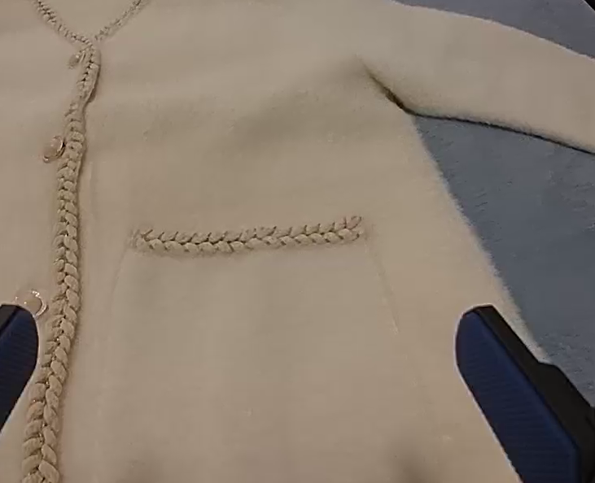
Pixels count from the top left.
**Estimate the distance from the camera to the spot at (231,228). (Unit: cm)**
30.5

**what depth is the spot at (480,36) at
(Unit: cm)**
45.5

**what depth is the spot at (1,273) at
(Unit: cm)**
26.4

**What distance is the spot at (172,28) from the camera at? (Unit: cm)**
43.3

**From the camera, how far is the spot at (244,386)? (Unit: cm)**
23.8

